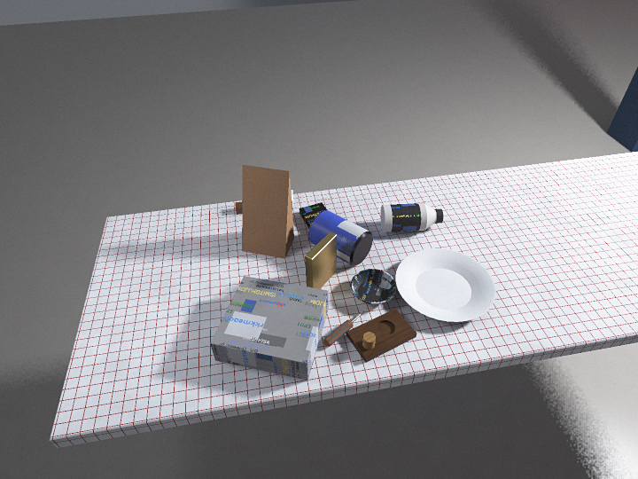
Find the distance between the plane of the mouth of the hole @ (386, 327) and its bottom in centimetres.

0.4

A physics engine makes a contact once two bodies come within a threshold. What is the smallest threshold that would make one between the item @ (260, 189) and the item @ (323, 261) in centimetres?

8.9

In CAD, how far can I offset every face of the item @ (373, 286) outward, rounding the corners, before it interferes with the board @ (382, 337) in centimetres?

1.7

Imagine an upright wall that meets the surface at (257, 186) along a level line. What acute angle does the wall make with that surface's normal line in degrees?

70

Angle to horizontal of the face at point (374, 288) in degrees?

0

